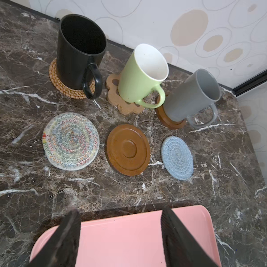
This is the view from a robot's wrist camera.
Q: In which lateral direction, left or right, does the brown coaster at x=170, y=121 sit relative to the gripper? Answer in a sentence.
A: For alignment with the brown coaster at x=170, y=121, the direction of travel is right.
Q: Need to align with the rattan coaster at x=68, y=89: what's my horizontal and vertical correction? Roughly is fine. Answer in a sentence.
A: The end effector points straight at the rattan coaster at x=68, y=89 after shifting 11cm left and 2cm up.
Q: What's the distance from the claw tips to the paw coaster at x=126, y=108? Roughly is fine. Answer in a sentence.
A: Right now, the paw coaster at x=126, y=108 is 29cm from the gripper tips.
Q: After a 50cm push forward along its pointing axis, is the end effector still shy of the rattan coaster at x=68, y=89? Answer yes or no.
A: No
